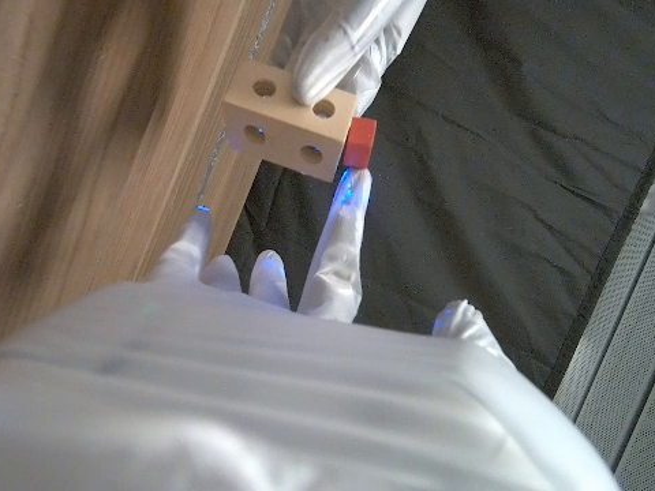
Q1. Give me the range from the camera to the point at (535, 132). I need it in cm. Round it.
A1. 74 centimetres, roughly.

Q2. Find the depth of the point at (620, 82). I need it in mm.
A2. Looks like 753 millimetres.

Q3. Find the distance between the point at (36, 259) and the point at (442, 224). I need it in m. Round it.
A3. roughly 0.71 metres

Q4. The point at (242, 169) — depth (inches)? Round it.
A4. Approximately 22 inches.

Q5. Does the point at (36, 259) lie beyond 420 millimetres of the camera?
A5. No

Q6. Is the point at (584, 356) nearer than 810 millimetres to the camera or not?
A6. No

